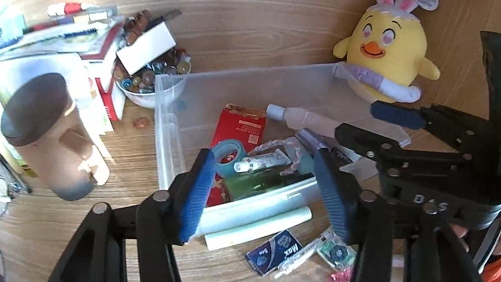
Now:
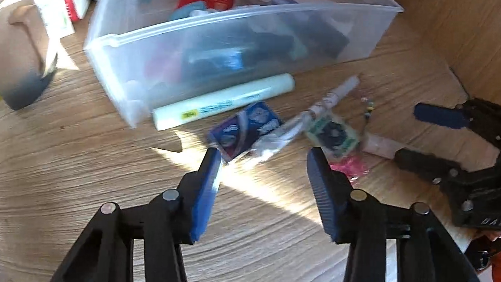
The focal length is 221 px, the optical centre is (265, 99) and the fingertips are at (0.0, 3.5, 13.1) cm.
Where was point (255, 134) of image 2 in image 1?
[281, 256]
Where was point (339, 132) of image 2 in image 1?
[342, 252]
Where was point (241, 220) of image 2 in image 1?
out of view
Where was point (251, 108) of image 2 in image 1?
[279, 236]
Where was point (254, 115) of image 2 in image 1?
[281, 241]
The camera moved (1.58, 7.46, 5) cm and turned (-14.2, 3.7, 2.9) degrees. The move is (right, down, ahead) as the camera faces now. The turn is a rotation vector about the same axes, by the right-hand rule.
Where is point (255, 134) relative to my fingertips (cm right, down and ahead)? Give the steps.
Same point in image 1: (281, 256)
Lens distortion: too large to triangulate
Estimated depth ≈ 14.6 cm
Right of the camera = (x − centre x) × depth / focal length = (255 − 265) × 14.6 / 221 = -0.7 cm
Down from the camera = (y − centre y) × depth / focal length = (134 − 99) × 14.6 / 221 = 2.3 cm
From the fingertips = (right, down, depth) − fingertips = (-0.7, 2.3, 14.6) − (0.0, 3.5, 13.1) = (-0.7, -1.2, 1.5) cm
If I closed now, would that point be between the fingertips? no
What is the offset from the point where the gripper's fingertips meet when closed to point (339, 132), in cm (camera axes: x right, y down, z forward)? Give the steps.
Same point in image 1: (342, 252)
Lens distortion: too large to triangulate
Estimated depth ≈ 15.1 cm
Right of the camera ≈ 5.3 cm
Down from the camera ≈ 2.4 cm
From the fingertips = (right, down, depth) − fingertips = (5.3, 2.4, 15.1) − (0.0, 3.5, 13.1) = (5.3, -1.1, 2.0) cm
If I closed now, would that point be between the fingertips? no
